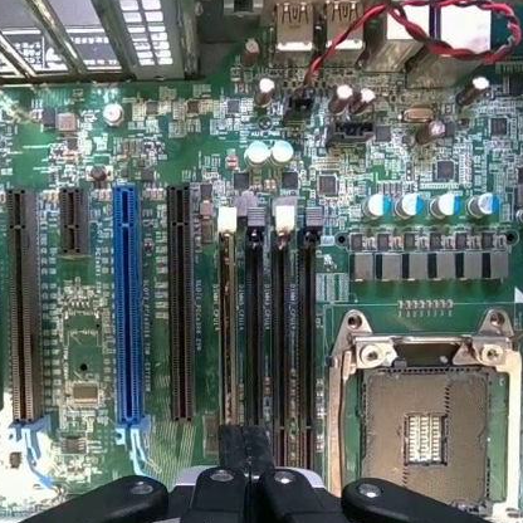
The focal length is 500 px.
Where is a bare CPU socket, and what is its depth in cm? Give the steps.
Position in the image: (425, 420)
Edges: (328, 419), (521, 417)
Span in the image = sqrt((521 - 328)^2 + (419 - 417)^2) = 193 px
True span ≈ 7.8 cm
Distance from the camera = focal length * true span / span in the image = 500 * 7.8 / 193 = 20.2 cm
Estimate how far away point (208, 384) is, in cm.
19.9
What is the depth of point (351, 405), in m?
0.197
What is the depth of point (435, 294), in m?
0.195
